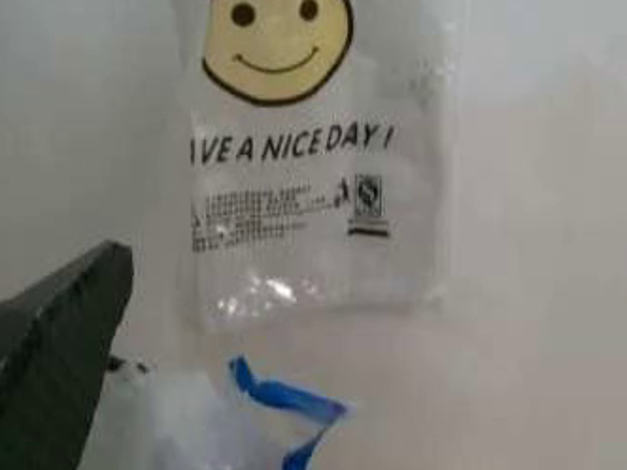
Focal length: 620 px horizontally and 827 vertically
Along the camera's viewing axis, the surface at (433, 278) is 54 centimetres out.
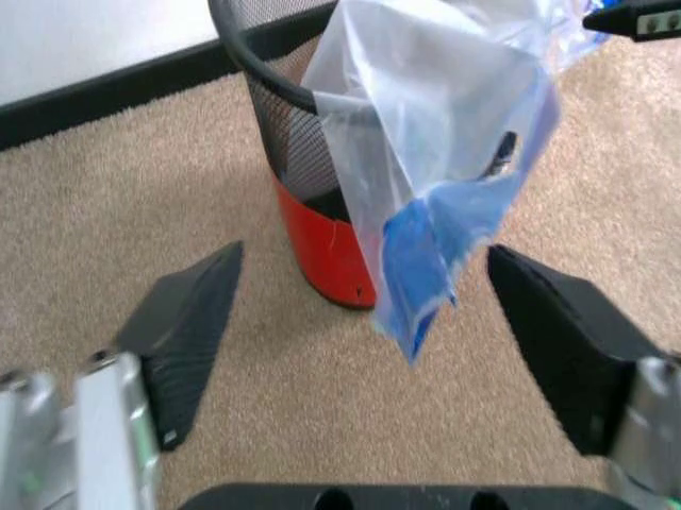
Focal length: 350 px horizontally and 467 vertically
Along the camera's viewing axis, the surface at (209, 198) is 47 centimetres out.
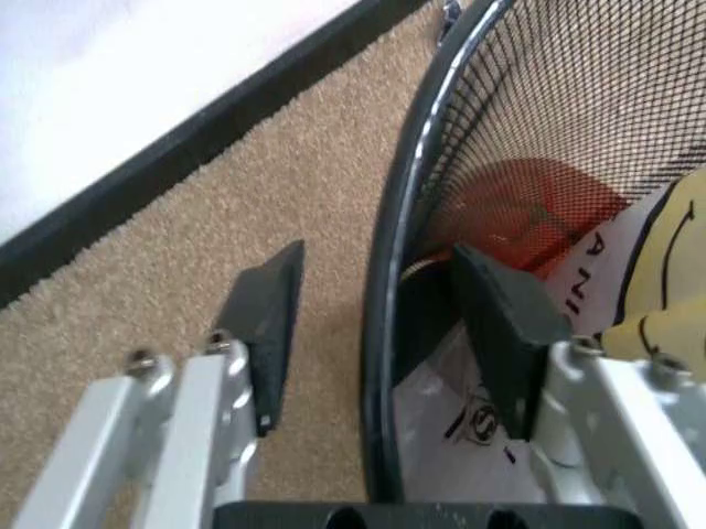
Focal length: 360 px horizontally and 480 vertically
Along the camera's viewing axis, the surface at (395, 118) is 39 centimetres out.
